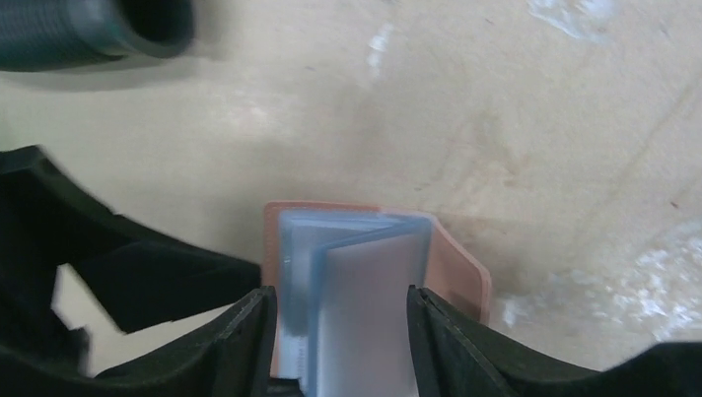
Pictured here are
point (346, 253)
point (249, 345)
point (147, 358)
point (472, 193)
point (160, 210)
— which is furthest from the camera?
point (160, 210)

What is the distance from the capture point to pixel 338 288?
0.176 m

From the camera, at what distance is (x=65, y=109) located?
28.0 centimetres

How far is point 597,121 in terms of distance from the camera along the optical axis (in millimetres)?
173

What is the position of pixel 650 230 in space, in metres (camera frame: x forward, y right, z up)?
(0.173, 0.122, -0.013)

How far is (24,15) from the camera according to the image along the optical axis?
0.214 m

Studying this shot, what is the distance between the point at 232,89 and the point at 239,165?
4.2 cm

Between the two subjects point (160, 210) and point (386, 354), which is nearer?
point (386, 354)

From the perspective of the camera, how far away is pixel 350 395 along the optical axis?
186 mm

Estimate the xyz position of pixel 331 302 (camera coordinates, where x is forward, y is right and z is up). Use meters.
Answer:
(0.175, -0.008, -0.043)

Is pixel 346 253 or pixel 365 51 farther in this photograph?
pixel 365 51

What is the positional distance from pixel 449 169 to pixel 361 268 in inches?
2.43

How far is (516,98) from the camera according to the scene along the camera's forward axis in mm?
182

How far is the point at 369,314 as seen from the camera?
18.4cm

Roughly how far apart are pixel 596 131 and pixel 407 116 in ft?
0.259

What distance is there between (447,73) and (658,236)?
11.0cm

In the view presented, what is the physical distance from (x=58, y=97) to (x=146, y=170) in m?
0.085

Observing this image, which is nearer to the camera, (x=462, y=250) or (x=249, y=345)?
(x=249, y=345)

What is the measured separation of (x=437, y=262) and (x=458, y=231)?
0.058ft

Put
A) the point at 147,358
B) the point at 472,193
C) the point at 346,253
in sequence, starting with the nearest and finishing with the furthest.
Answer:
the point at 147,358 < the point at 346,253 < the point at 472,193

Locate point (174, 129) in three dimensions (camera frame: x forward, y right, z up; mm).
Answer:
(251, -104, 41)

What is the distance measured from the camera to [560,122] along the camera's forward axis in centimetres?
17.8

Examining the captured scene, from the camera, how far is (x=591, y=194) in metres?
0.179
